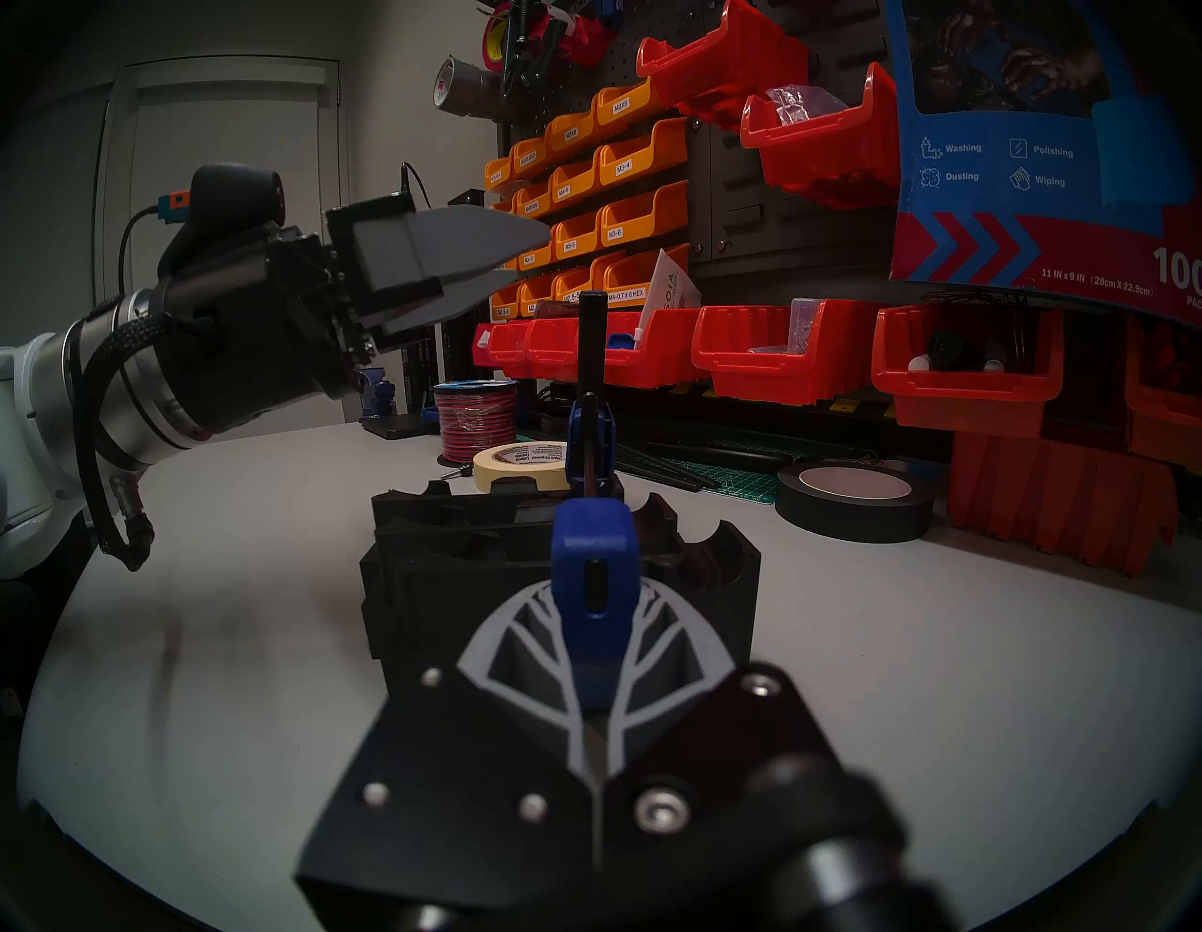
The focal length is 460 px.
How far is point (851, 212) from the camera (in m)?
0.408
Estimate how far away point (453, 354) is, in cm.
82.4
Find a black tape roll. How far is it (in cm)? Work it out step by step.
Pixel: (828, 496)
Opposite edges: (777, 490), (931, 513)
Size in the image = sqrt((931 - 777)**2 + (513 - 490)**2) = 156 px
Actual size ~ 10.4 cm
Depth = focal length * actual size / size in the image = 460 * 10.4 / 156 = 30.7 cm
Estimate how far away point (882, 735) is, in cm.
13.9
